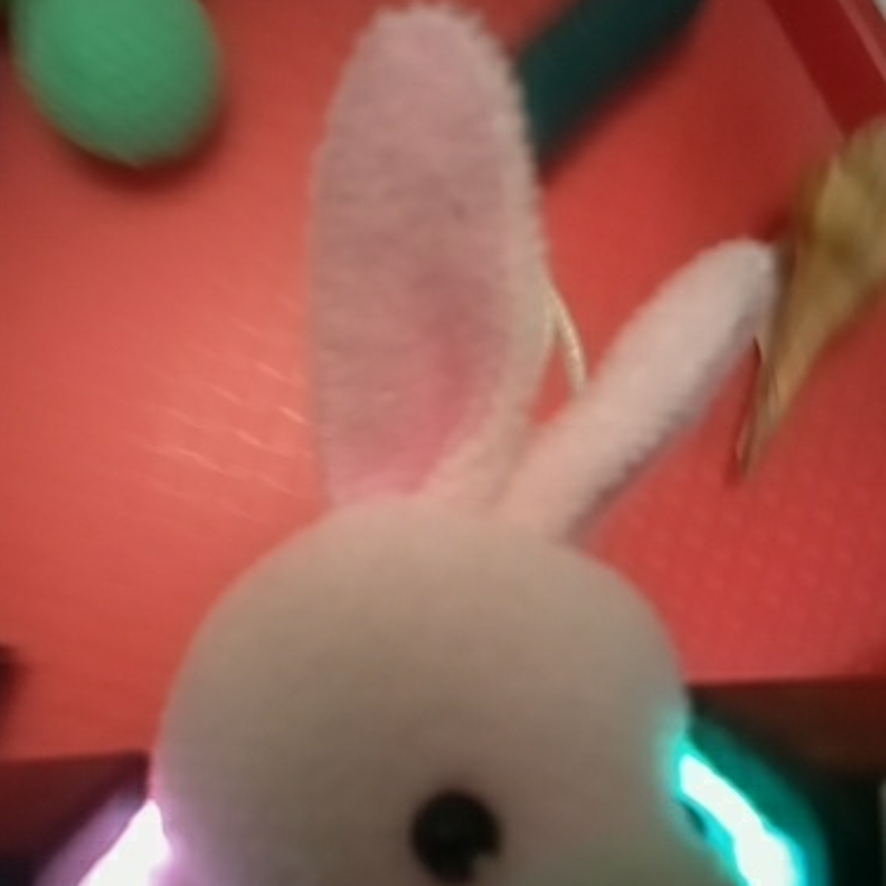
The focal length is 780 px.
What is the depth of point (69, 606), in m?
0.178
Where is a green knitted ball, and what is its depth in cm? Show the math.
Location: (119, 60)
Edges: (17, 59), (218, 59)
Apparent span = 218 - 17 = 201 px
Physical span ≈ 4.0 cm
Distance from the camera = focal length * physical span / apparent span = 780 * 4.0 / 201 = 15.5 cm
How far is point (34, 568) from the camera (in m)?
0.177
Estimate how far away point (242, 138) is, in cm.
18.0
